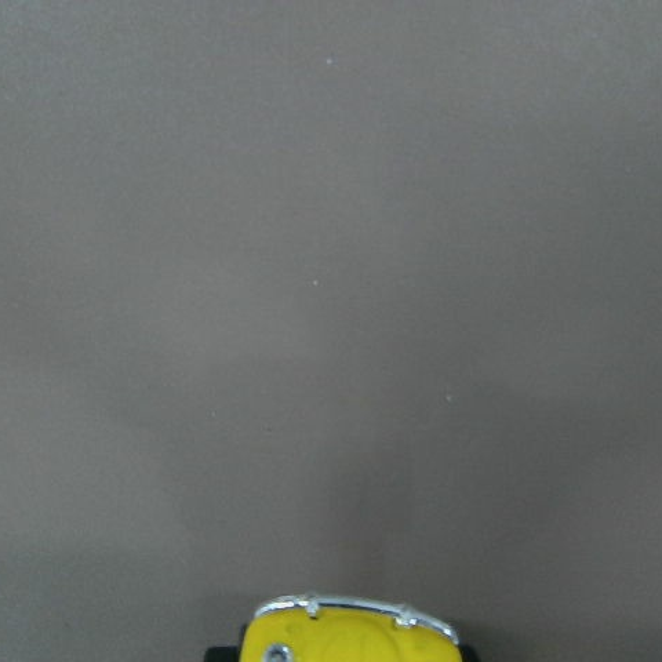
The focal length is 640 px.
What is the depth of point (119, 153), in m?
0.17
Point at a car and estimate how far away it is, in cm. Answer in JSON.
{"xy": [291, 628], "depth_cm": 13.7}
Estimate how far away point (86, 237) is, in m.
0.18
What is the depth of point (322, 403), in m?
0.18
